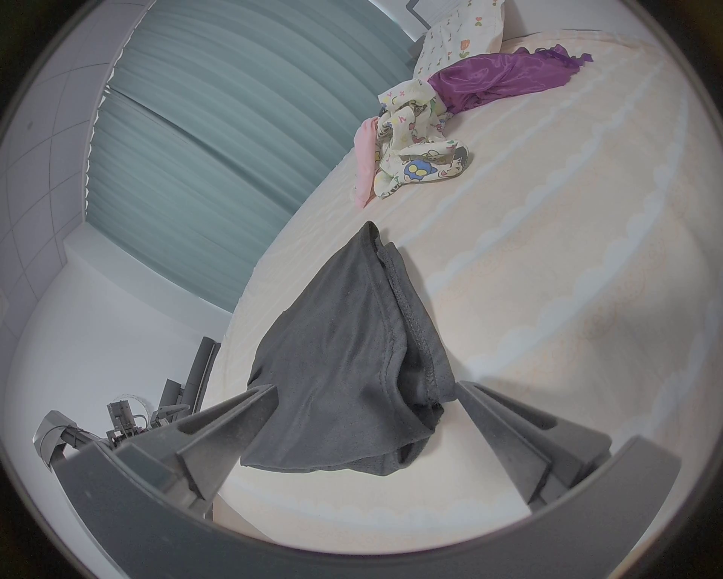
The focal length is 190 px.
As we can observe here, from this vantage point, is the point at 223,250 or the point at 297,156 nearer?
the point at 297,156

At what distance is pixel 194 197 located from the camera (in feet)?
4.27

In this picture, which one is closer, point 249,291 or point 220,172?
point 249,291

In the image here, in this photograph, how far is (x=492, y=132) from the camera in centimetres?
18.4

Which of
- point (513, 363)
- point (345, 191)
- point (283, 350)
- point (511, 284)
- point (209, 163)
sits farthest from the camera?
point (209, 163)

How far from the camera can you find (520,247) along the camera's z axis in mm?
112

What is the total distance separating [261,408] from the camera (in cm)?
7.5

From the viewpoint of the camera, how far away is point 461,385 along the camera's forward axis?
8.5 cm

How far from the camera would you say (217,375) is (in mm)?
694

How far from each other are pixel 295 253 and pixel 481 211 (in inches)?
20.80

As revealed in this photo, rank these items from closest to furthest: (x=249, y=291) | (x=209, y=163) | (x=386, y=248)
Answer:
(x=386, y=248) → (x=249, y=291) → (x=209, y=163)

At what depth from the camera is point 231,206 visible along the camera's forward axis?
1438 millimetres

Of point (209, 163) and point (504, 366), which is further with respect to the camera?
point (209, 163)

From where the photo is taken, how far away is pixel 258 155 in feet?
3.94

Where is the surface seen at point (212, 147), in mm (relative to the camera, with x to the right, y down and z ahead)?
(-1162, -1108, 1071)

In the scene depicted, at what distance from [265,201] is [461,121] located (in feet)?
5.35

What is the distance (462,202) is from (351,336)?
0.17 m

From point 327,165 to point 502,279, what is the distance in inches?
62.63

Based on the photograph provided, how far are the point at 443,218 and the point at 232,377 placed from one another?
64.2 cm

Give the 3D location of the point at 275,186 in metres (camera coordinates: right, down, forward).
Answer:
(-0.695, -0.844, 1.393)

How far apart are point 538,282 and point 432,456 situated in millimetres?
123

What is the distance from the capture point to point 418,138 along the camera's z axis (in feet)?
0.84

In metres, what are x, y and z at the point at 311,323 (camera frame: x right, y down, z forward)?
(-0.055, 0.037, 0.210)
